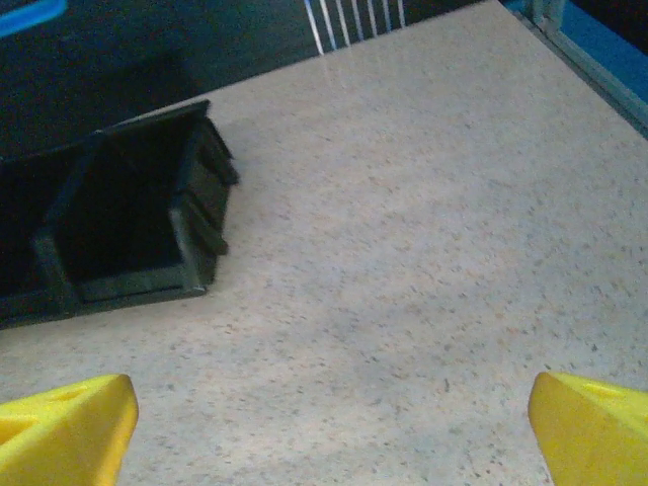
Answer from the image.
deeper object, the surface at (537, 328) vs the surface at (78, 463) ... the surface at (537, 328)
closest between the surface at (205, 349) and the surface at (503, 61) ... the surface at (205, 349)
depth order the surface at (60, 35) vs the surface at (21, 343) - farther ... the surface at (60, 35)
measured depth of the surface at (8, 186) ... 404 mm
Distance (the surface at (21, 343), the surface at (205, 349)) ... 190 mm
